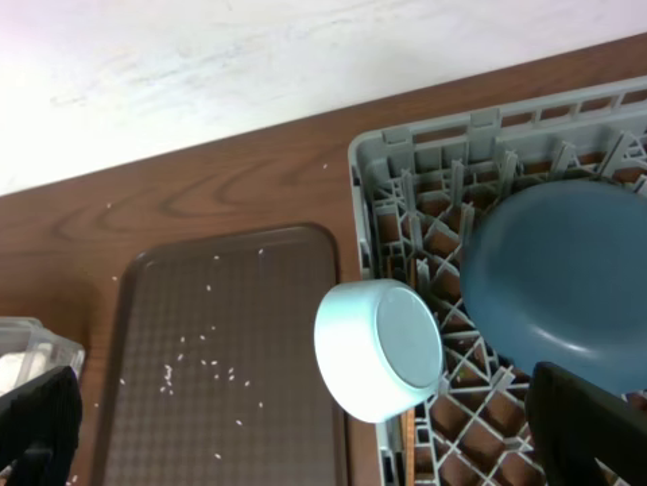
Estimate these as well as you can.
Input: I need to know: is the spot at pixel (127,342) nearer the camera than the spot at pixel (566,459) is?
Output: no
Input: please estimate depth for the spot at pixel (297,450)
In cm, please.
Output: about 46cm
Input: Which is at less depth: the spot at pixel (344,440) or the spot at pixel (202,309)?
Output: the spot at pixel (344,440)
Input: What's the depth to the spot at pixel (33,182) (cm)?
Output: about 73cm
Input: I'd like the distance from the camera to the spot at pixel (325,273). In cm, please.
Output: about 54cm
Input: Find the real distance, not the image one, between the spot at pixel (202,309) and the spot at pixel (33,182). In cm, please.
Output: about 43cm
